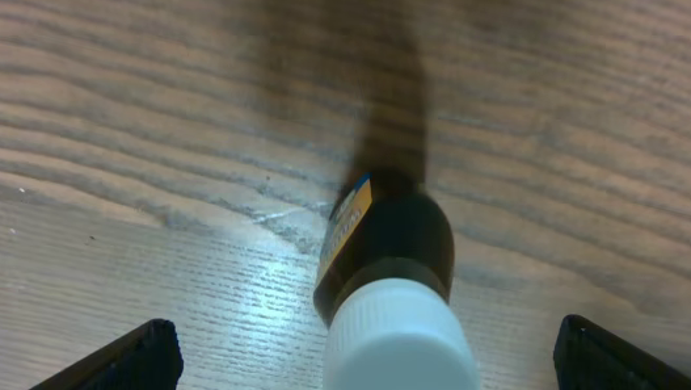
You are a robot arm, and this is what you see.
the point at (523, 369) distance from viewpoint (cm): 20.5
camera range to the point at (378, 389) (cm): 7.7
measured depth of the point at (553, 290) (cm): 19.5
